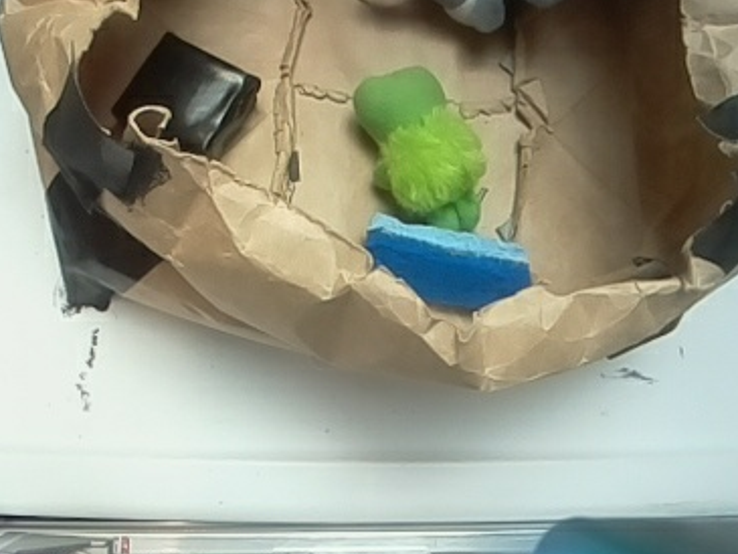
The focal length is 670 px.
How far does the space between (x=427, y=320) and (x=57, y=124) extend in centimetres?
11.4

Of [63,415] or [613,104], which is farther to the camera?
[613,104]

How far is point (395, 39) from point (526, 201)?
0.313 ft

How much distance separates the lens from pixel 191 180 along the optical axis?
17.4 cm

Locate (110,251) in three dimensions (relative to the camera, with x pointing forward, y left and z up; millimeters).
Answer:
(236, 94, 10)

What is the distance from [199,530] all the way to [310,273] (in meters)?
0.15

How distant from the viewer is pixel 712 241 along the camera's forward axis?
19.4cm

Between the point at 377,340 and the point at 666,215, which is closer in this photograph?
the point at 377,340

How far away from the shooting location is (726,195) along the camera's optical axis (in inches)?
8.86

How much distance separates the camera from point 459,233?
28.5 cm

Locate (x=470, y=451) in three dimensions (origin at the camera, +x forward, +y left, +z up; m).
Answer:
(0.290, -0.044, -0.074)

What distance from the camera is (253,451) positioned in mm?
277

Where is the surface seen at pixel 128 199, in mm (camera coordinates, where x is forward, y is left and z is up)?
(182, 66, 23)

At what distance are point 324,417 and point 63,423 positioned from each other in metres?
0.11

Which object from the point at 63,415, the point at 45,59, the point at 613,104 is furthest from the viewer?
the point at 613,104

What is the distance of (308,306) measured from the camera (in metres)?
0.18

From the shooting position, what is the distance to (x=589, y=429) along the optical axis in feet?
0.98

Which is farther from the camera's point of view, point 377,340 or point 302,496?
point 302,496

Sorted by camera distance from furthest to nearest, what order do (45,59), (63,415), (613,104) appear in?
(613,104) > (63,415) > (45,59)

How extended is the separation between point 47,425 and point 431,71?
9.24 inches

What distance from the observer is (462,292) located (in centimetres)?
28.4

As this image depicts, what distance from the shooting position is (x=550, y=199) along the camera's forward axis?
1.030 feet

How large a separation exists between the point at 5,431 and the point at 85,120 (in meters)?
0.16
